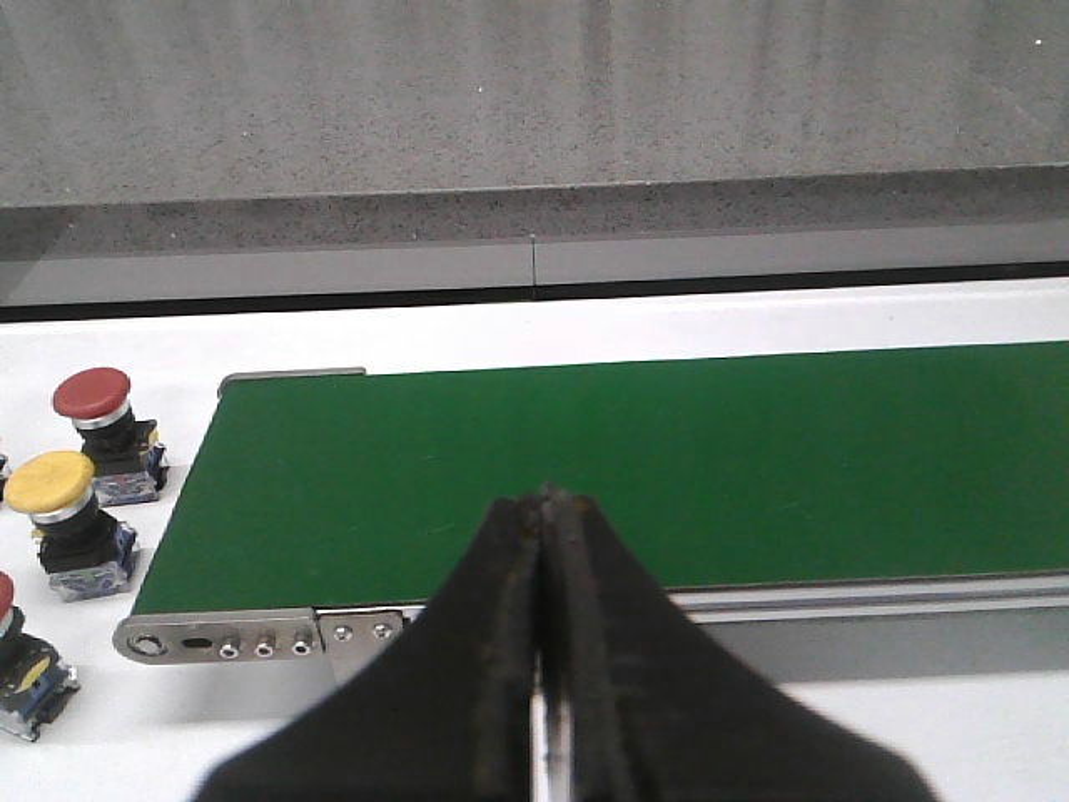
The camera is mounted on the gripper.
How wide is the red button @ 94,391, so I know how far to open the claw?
roughly 3.7 centimetres
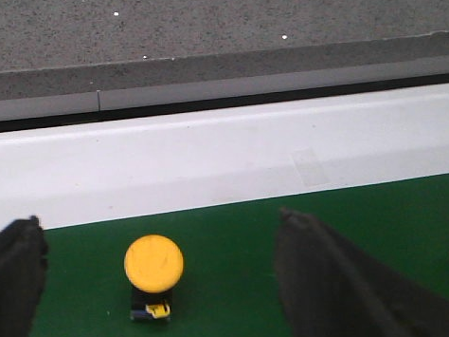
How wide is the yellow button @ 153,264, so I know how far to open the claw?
roughly 3.9 centimetres
